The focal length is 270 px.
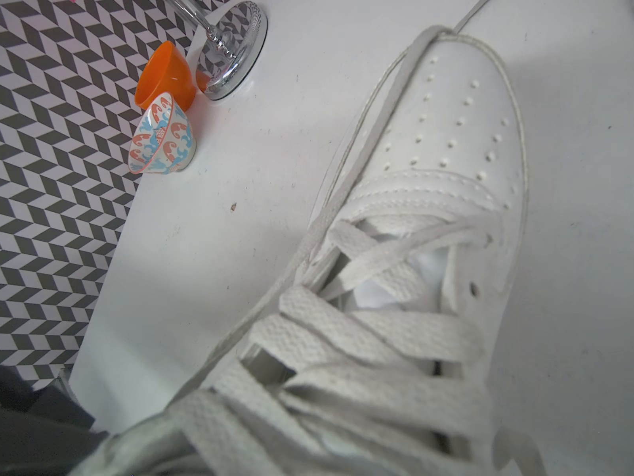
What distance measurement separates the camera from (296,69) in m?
0.314

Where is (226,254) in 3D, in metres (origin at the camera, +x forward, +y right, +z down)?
(0.292, -0.098, 0.017)

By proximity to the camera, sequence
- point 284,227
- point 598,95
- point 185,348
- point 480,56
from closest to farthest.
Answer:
point 480,56
point 598,95
point 284,227
point 185,348

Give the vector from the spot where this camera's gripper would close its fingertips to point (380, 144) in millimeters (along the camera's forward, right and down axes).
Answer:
(8, 17, -87)

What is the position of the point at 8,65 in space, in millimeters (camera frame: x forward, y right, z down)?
(436, -481, -250)

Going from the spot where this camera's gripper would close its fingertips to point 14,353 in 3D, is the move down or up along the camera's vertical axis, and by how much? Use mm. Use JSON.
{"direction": "down", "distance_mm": 141}

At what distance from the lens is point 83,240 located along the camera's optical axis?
0.525 m

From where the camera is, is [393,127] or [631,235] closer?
[393,127]

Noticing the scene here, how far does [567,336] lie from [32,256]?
72.6 cm

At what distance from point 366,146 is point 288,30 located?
0.332 m

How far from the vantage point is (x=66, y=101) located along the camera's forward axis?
0.489 metres

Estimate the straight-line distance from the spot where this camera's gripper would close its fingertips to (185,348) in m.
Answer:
0.254

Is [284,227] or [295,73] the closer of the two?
[284,227]

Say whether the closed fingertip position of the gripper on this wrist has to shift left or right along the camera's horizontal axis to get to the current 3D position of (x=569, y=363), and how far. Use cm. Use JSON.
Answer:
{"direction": "right", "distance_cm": 11.6}

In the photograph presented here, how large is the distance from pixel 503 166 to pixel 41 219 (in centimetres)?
68.1

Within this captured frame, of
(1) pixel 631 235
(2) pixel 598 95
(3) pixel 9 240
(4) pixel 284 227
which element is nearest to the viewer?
(1) pixel 631 235

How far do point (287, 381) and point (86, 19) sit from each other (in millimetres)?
698

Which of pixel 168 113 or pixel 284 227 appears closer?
pixel 284 227

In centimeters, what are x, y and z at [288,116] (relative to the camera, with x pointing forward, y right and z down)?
(29.7, -3.0, -12.4)

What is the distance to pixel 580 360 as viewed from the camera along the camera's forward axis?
124mm

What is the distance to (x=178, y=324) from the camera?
30.6cm

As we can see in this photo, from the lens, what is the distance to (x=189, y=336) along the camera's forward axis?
0.952 feet

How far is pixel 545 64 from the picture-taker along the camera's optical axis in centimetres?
16.8

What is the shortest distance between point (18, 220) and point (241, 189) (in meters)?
0.454

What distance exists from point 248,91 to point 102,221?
0.414 meters

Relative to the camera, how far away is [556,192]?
0.147 metres

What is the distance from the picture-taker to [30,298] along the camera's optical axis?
1.601ft
